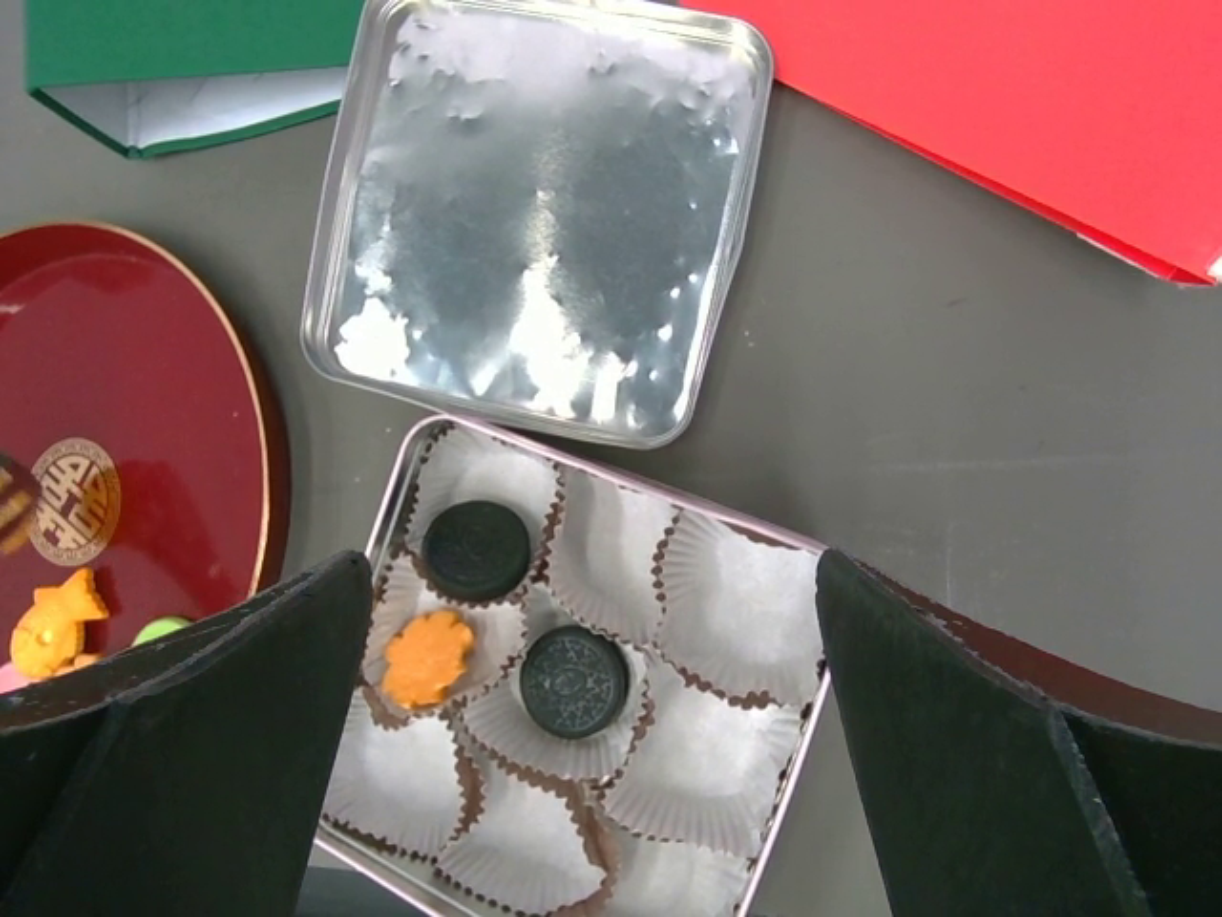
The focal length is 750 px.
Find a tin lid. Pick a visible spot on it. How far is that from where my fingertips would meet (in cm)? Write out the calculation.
Where the fingertips would meet: pixel (592, 566), depth ≈ 14.9 cm
Tin lid: pixel (541, 172), depth ≈ 32.9 cm
Forward = object depth - fingertip depth = 32.9 - 14.9 = 18.0 cm
Right of the fingertips ≈ -2.7 cm
Down from the fingertips ≈ -14.9 cm
Distance = √(forward² + right² + down²) = √(18.0² + (-2.7)² + (-14.9)²) = 23.5 cm
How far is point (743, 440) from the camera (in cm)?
31.7
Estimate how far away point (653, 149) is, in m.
0.320
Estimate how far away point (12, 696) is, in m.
0.078
